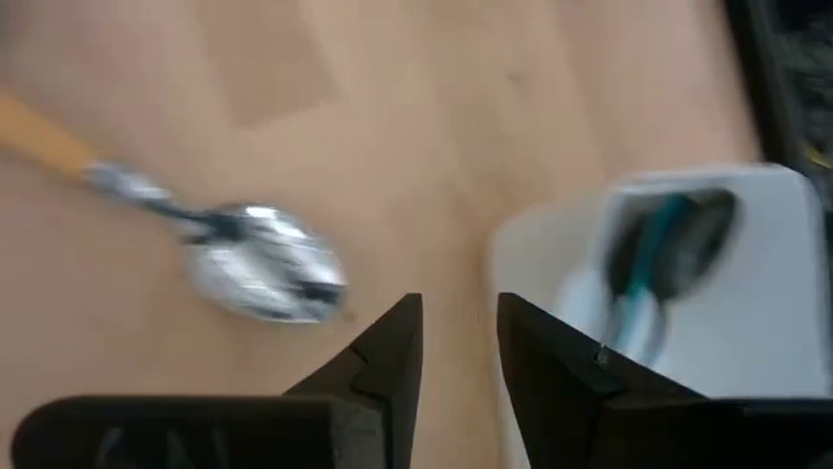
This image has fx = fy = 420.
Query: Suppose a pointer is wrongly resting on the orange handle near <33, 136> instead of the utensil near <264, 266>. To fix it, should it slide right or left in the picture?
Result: right
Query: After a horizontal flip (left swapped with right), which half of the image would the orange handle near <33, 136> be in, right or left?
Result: right
